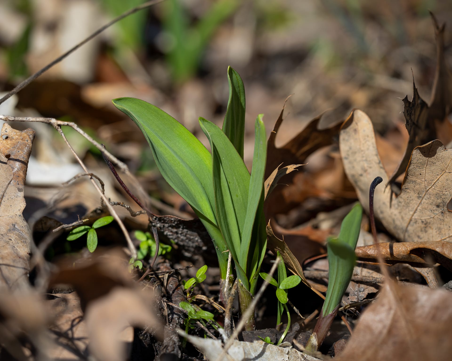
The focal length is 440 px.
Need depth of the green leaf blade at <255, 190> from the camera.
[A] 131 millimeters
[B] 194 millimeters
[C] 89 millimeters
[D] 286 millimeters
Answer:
B
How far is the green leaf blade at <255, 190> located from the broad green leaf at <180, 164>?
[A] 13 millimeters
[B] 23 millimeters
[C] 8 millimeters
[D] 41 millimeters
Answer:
D
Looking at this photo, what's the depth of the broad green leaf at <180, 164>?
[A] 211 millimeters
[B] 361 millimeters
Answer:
A
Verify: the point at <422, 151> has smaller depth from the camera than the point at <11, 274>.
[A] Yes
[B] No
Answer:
B
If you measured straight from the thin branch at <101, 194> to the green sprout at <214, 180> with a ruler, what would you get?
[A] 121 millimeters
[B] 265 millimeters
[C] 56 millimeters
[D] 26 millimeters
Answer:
C
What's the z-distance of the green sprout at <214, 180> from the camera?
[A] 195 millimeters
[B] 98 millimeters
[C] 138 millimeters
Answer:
A
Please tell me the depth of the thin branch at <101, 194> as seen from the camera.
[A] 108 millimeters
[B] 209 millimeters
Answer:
B
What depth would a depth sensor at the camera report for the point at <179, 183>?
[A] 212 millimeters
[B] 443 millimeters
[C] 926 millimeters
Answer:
A
